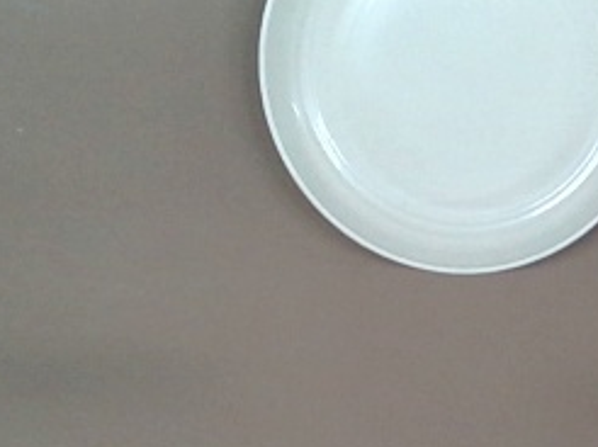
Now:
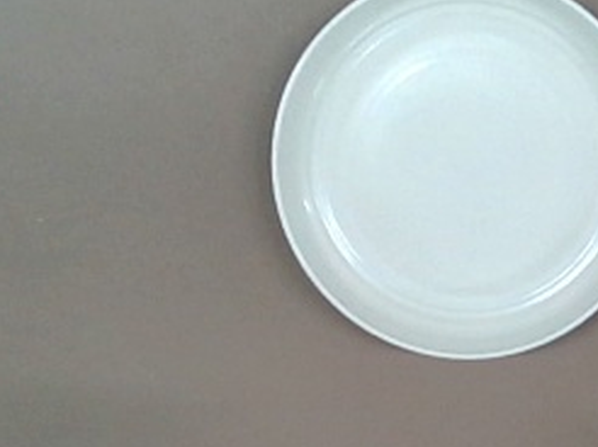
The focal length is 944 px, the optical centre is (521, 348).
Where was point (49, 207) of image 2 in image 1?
[29, 117]
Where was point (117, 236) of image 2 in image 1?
[101, 147]
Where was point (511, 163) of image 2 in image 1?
[509, 69]
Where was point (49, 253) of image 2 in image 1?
[31, 165]
